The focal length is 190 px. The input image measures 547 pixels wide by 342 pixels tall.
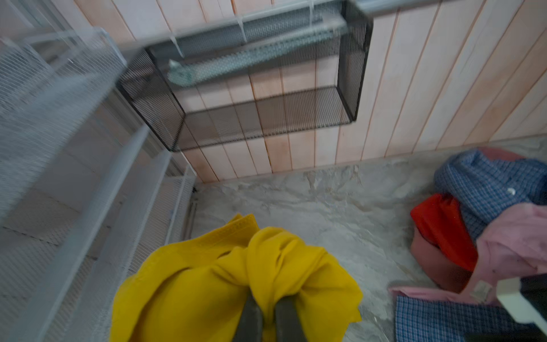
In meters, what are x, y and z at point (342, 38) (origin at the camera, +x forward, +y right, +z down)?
(0.243, 0.094, -0.163)

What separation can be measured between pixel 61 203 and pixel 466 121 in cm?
87.9

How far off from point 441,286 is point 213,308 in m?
0.469

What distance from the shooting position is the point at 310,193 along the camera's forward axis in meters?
0.538

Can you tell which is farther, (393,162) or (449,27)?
(393,162)

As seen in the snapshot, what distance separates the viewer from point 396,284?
1.265ft

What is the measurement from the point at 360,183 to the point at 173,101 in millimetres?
491

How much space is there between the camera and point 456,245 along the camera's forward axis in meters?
0.358

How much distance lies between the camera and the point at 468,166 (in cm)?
35.2

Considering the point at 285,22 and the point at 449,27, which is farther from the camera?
the point at 449,27

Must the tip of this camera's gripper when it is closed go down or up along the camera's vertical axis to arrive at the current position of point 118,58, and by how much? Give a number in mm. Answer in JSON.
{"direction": "up", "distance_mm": 206}

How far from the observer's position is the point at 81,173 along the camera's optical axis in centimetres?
33.2

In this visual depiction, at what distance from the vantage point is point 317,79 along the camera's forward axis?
0.414 metres

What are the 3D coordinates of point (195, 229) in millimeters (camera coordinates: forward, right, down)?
(548, -208, 144)

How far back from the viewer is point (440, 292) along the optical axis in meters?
0.344

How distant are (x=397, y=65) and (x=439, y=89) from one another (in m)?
0.132

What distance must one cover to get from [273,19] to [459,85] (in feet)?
1.433

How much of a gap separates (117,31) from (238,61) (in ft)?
0.809

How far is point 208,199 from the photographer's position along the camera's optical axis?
1.962ft

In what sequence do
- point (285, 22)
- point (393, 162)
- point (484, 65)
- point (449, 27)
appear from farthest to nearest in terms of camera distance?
point (393, 162), point (484, 65), point (449, 27), point (285, 22)

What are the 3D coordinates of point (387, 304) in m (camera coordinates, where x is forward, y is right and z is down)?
(0.370, 0.231, 0.233)

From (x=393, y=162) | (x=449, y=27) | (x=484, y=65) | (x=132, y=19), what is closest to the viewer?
(x=132, y=19)

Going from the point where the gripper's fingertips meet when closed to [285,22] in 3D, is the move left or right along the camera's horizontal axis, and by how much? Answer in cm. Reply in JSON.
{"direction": "right", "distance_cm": 2.8}

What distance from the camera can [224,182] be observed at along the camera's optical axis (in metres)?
0.626

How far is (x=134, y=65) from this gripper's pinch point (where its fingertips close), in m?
0.351

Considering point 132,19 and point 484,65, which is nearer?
point 132,19

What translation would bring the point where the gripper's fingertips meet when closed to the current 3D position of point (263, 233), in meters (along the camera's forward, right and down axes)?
(0.006, -0.002, -0.022)
